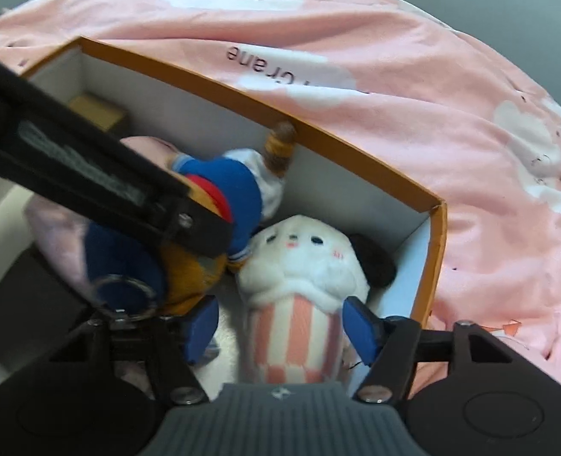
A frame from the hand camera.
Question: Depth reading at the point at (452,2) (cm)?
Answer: 118.9 cm

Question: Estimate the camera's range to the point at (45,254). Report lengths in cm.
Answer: 17.2 cm

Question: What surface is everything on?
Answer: Everything is on a pink fabric with a white printed pattern.

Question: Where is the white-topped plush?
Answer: The white-topped plush is inside an open box with a brown rim.

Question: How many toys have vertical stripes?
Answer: One toy has vertical stripes.

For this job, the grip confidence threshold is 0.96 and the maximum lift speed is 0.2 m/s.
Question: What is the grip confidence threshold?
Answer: 0.96

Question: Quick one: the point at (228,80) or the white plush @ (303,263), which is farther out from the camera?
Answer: the point at (228,80)

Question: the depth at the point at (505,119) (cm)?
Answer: 33.5 cm

